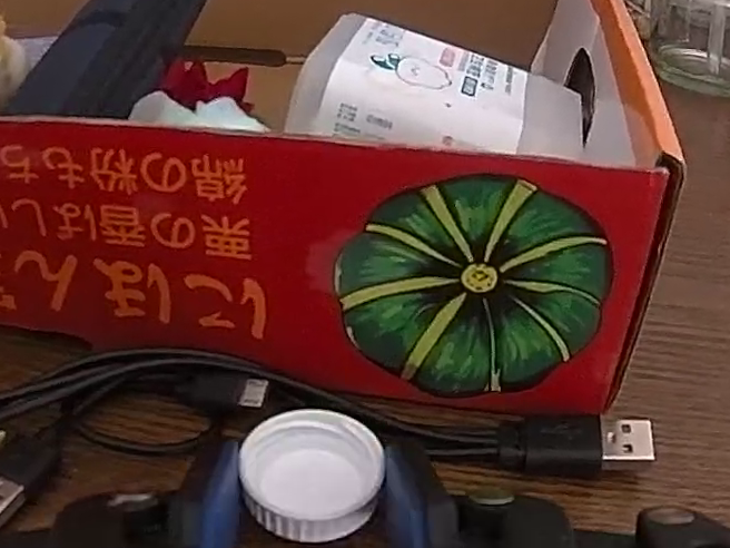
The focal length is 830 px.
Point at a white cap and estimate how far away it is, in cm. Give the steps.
Location: (312, 468)
Opposite edges: (311, 409), (311, 541)
Apparent span = 541 - 409 = 132 px
Physical span ≈ 2.5 cm
Depth = focal length * physical span / apparent span = 830 * 2.5 / 132 = 15.7 cm
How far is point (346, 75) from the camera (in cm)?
22.9
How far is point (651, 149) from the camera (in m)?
0.163
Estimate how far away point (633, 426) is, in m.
0.181
